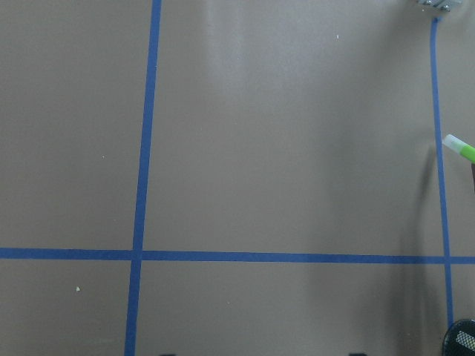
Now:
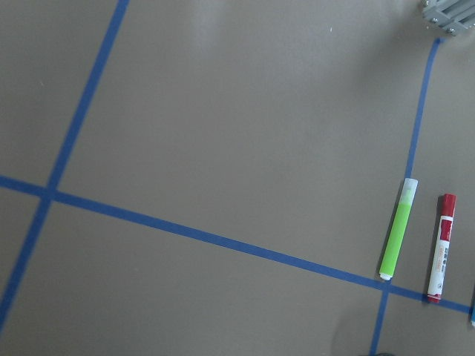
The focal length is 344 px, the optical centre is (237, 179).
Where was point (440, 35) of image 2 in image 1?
[436, 14]
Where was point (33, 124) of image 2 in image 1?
[107, 197]
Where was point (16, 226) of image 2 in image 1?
[118, 291]
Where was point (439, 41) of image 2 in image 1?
[436, 20]
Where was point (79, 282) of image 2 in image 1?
[182, 326]
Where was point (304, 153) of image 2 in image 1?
[344, 157]
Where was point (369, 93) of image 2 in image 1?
[386, 87]
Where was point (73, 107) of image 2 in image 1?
[137, 172]
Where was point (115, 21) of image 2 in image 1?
[152, 84]
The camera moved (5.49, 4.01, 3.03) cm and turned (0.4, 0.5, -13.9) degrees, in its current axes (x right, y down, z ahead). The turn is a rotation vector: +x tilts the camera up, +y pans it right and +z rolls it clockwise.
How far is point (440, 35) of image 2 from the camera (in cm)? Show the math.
Match in image 1: (436, 14)
Lens distortion: small
Without the rotation = (436, 14) rotated by (-0.4, -0.5, 13.9) degrees = (465, 70)
Shift in y = 70 - 35 = 35 px
Pixels from centre = 70 - 179 = -109 px
Depth = (focal length × move down - pixels from centre × move ahead) / shift = (344 × 4.01 - (-109) × 3.03) / 35 = (1379.44 - (-330.27)) / 35 = 1709.71 / 35 = 48.8 cm
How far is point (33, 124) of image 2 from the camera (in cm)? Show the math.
Match in image 1: (107, 197)
Lens distortion: small
Without the rotation = (107, 197) rotated by (-0.4, -0.5, 13.9) degrees = (103, 167)
Shift in x = 103 - 33 = 70 px
Pixels from centre = 103 - 237 = -134 px
Depth = (focal length × move right - pixels from centre × move ahead) / shift = (344 × 5.49 - (-134) × 3.03) / 70 = (1888.56 - (-406.02)) / 70 = 2294.58 / 70 = 32.8 cm
